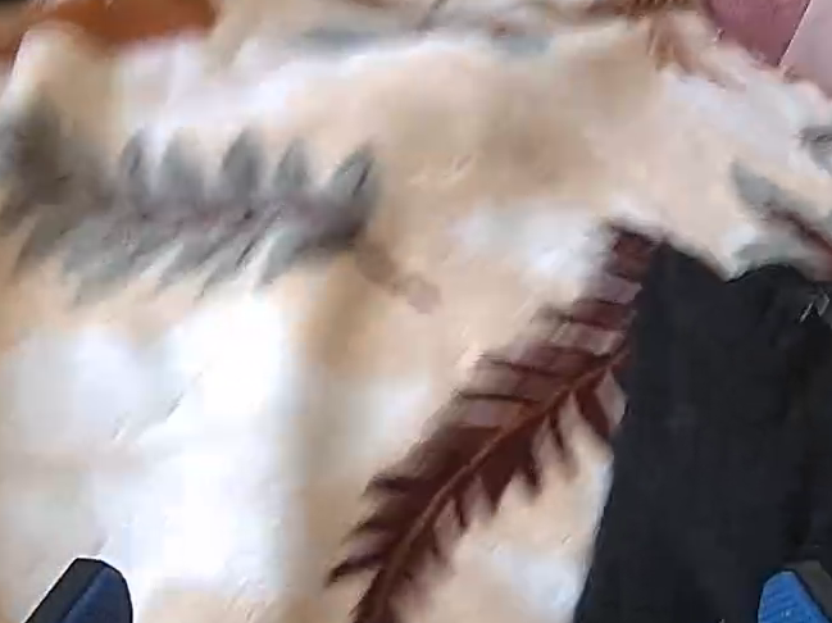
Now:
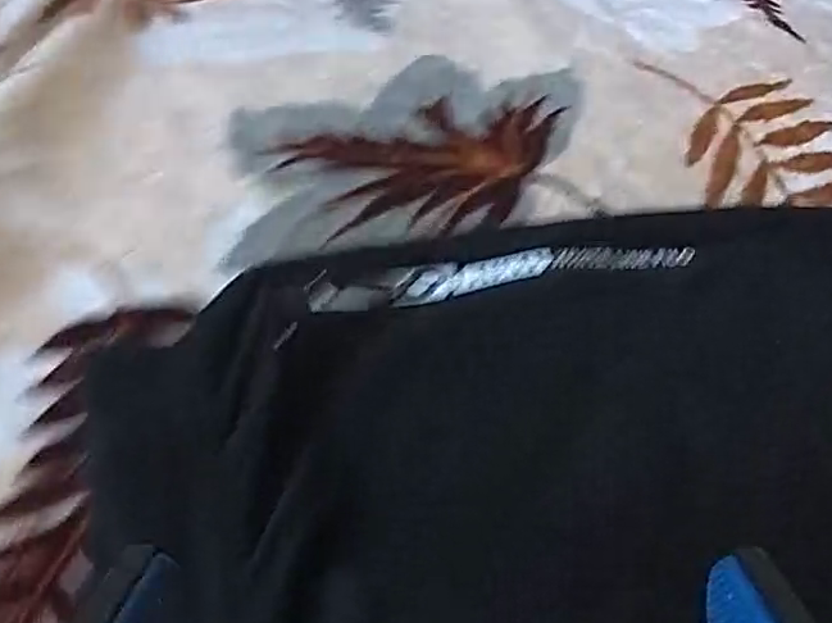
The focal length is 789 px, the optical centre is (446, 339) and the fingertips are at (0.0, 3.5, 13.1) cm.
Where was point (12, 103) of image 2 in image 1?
[588, 53]
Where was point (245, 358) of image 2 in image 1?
[778, 316]
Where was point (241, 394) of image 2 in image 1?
[775, 335]
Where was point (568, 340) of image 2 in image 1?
out of view
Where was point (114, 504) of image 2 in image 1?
[679, 360]
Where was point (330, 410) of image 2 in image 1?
[813, 384]
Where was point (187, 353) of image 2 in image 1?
[744, 289]
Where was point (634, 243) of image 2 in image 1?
out of view
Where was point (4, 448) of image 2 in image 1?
[564, 272]
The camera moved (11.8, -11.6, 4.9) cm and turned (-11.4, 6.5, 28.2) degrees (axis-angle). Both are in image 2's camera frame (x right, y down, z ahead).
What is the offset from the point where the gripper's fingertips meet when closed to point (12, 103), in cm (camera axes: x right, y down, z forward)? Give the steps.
Same point in image 1: (588, 53)
Lens distortion: too large to triangulate
Depth ≈ 27.6 cm
Right of the camera ≈ -17.7 cm
Down from the camera ≈ -9.6 cm
Offset = (right, down, depth) − fingertips = (-17.7, -9.6, 27.6) − (0.0, 3.5, 13.1) = (-17.7, -13.1, 14.5) cm
Between the fingers? no
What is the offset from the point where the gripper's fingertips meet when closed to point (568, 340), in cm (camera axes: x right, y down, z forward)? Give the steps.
Same point in image 1: out of view, so can't triangulate
Depth ≈ 24.7 cm
Right of the camera = (x − centre x) × depth ÷ focal length = (568 − 446) × 24.7 ÷ 789 = 3.8 cm
Down from the camera = (y − centre y) × depth ÷ focal length = (340 − 339) × 24.7 ÷ 789 = 0.0 cm
Offset = (right, down, depth) − fingertips = (3.8, 0.0, 24.7) − (0.0, 3.5, 13.1) = (3.8, -3.5, 11.6) cm
Between the fingers? no
